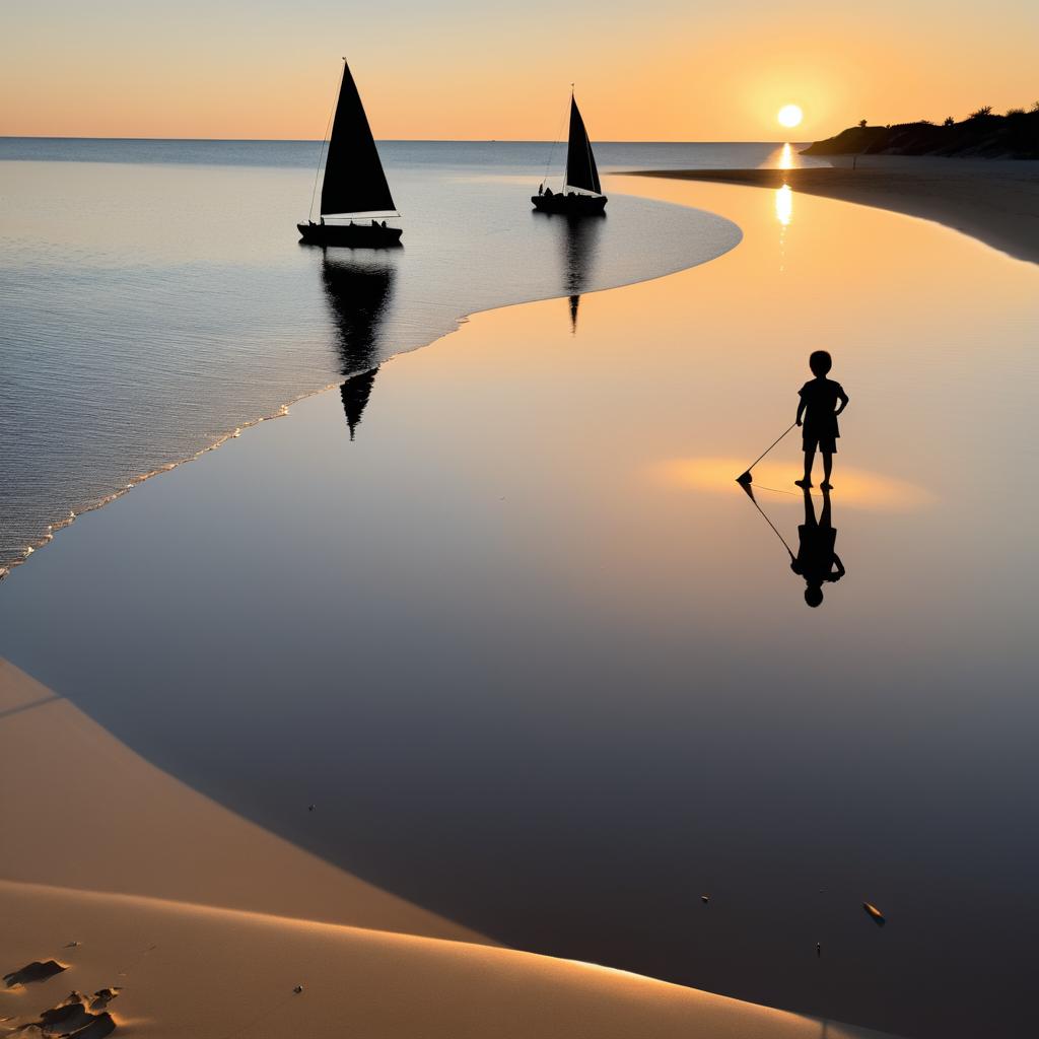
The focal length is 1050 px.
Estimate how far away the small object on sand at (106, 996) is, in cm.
459.8
